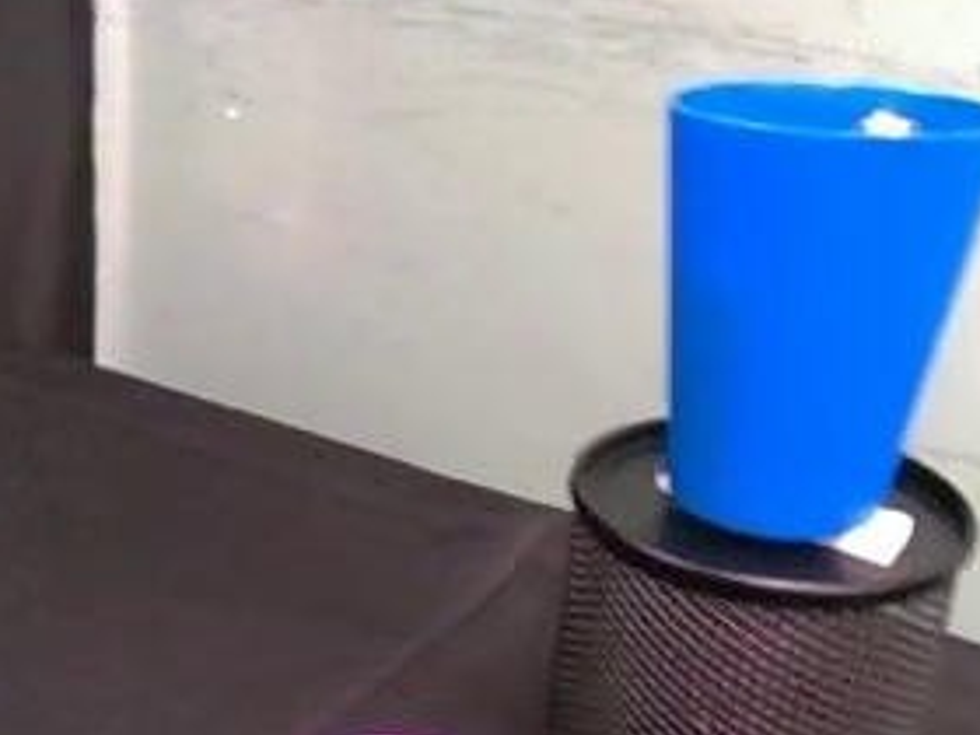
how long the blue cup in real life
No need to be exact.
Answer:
around 9 cm
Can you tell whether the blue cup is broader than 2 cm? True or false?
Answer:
true
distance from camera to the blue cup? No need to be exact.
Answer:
around 24 cm
